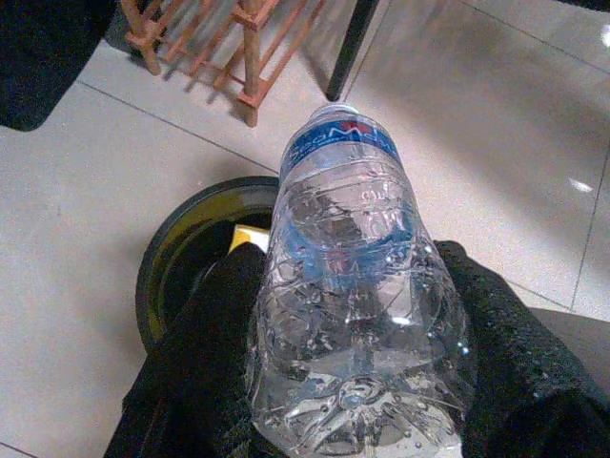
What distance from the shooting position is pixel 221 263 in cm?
8.5

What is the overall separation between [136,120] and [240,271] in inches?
23.95

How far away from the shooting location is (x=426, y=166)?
69.7 centimetres

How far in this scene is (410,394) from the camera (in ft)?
0.226

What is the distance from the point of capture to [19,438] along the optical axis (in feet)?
1.653

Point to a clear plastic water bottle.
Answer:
(354, 278)

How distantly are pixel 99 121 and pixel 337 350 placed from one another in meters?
0.647

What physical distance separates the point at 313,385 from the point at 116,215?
58.8 centimetres

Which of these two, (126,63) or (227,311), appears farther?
(126,63)

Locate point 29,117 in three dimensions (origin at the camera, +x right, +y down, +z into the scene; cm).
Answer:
(-43.1, -17.0, 60.2)

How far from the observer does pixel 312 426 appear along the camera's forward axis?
71 millimetres

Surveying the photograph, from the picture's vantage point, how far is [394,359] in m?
0.067

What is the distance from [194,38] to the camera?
0.665 meters

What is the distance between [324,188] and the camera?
0.343ft

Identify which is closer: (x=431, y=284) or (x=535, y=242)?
(x=431, y=284)

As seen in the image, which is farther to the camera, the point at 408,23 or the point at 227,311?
the point at 408,23

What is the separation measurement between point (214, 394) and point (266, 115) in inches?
25.21

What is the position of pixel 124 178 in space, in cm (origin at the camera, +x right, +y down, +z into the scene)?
(-27.8, -7.4, 59.2)
